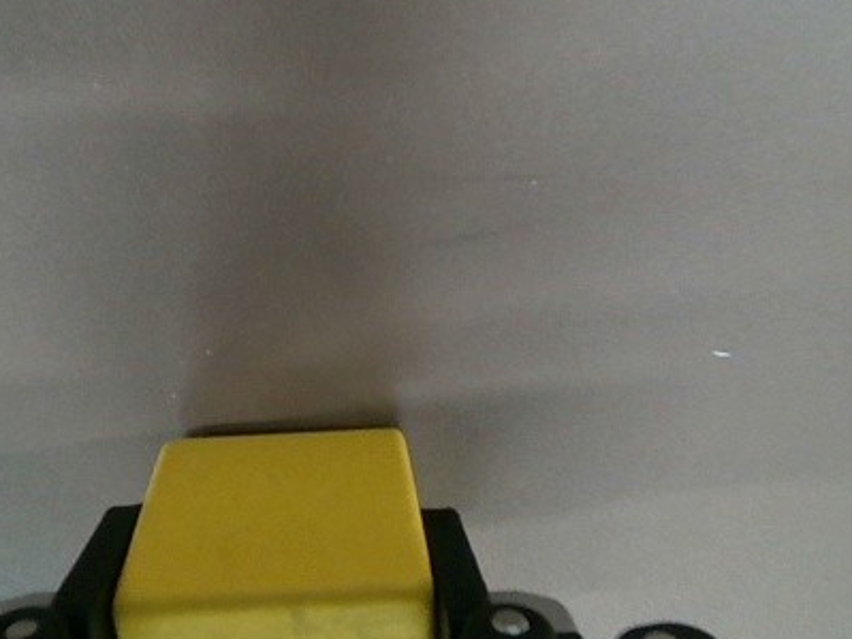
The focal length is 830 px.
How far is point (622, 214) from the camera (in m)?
0.15
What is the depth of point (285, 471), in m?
0.15
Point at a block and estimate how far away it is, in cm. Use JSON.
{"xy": [274, 584], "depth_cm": 12.6}
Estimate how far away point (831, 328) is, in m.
0.15
